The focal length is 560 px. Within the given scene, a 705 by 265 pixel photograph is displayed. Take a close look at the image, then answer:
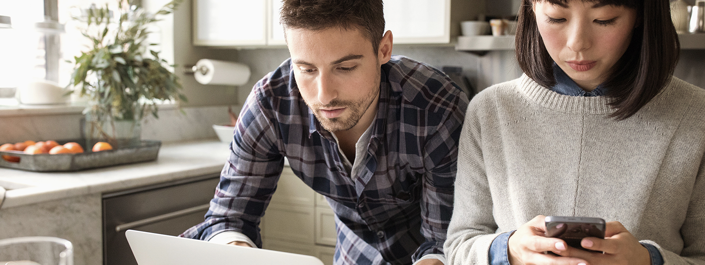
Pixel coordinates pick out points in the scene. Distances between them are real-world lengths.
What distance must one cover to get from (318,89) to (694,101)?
2.12 feet

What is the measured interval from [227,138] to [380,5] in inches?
69.1

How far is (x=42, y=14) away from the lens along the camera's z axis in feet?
8.20

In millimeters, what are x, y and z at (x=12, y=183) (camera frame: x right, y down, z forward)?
(-1055, 159, 1744)

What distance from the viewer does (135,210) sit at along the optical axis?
74.5 inches

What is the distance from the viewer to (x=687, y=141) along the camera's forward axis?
0.86 metres

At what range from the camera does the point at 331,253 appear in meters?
2.41

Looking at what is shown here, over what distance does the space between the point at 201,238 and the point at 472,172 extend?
25.3 inches

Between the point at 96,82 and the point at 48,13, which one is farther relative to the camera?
the point at 48,13

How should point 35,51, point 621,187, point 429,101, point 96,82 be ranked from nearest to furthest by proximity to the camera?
point 621,187 < point 429,101 < point 96,82 < point 35,51

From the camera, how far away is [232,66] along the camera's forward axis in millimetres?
2922

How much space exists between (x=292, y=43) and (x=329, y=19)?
9 cm

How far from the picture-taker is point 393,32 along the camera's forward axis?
97.1 inches

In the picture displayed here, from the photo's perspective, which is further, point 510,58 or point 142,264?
point 510,58

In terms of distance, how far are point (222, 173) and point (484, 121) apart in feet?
2.21

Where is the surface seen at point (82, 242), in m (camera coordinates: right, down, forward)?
(-0.84, 0.34, 1.75)

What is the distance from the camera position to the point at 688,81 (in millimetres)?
2324

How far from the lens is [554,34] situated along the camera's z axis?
2.79ft

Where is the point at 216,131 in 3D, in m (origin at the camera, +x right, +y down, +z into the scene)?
(-0.69, -0.01, 2.83)

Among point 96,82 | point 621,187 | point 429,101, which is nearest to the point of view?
point 621,187

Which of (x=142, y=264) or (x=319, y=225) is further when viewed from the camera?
(x=319, y=225)

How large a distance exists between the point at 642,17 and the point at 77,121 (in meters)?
2.23

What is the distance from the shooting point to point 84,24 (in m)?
2.59
